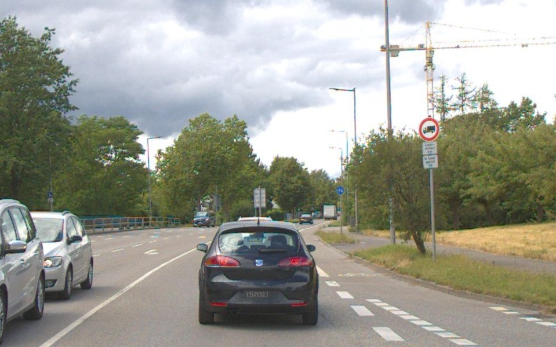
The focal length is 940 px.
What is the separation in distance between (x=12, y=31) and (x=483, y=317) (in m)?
61.4

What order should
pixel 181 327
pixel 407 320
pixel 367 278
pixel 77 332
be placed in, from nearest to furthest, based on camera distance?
pixel 77 332 → pixel 181 327 → pixel 407 320 → pixel 367 278

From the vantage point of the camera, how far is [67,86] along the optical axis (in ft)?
239

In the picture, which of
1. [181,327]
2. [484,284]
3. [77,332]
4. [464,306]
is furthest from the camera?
[484,284]

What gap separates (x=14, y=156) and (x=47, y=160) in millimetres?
2417

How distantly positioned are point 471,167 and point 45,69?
32644 millimetres

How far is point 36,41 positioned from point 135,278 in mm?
55777

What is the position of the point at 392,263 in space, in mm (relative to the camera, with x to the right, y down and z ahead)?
(3114, 2332, 25472)

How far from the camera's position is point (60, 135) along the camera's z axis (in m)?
67.3

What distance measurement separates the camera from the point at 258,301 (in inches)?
487

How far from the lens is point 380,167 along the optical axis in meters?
25.7

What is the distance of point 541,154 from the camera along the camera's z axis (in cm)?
3874

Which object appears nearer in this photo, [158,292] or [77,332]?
[77,332]

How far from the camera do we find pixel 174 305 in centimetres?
1612

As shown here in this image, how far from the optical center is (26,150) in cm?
6596

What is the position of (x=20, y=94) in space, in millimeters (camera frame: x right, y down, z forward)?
(-19755, -5792, 71579)

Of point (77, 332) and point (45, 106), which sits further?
point (45, 106)

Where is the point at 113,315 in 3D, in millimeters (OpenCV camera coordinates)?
(-2541, 2091, 14330)

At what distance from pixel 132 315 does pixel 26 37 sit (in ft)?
192

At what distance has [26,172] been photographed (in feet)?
211

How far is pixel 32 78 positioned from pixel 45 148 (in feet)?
18.6

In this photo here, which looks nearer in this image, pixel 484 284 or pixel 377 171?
pixel 484 284

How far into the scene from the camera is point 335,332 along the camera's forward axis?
12540 mm
